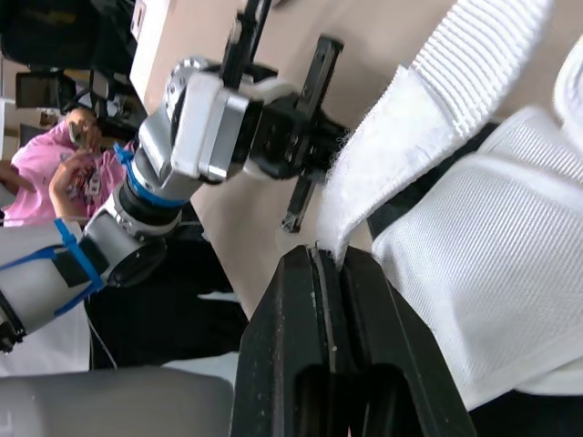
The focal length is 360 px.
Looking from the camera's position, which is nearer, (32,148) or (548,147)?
(548,147)

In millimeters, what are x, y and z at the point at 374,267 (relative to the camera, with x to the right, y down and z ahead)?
(17, 10, 74)

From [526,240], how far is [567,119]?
0.059 metres

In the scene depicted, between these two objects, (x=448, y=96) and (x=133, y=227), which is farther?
(x=133, y=227)

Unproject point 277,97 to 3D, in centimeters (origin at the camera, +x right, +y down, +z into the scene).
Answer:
(-0.9, -7.1, 20.9)

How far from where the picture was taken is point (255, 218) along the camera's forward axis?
33.7 centimetres

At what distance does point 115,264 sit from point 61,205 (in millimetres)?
876

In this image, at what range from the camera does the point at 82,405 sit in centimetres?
26.7

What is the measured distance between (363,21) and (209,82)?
0.156m

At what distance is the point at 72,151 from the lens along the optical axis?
1184 mm

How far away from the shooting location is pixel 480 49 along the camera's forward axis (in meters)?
0.060

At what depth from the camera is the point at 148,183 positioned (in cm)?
29.3

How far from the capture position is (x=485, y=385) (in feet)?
0.476

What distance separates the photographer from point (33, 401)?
0.832ft

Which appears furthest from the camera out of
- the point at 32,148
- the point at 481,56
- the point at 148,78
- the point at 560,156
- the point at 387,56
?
the point at 32,148

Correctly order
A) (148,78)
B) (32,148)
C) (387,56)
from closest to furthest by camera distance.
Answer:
(387,56) → (148,78) → (32,148)

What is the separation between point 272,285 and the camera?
0.072 metres

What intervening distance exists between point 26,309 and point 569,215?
1.197 feet

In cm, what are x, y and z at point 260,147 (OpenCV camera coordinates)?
(-1.8, -4.1, 20.3)

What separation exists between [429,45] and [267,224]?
0.866ft

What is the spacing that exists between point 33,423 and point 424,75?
318 millimetres

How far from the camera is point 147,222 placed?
32.5cm

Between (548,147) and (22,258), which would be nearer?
(548,147)
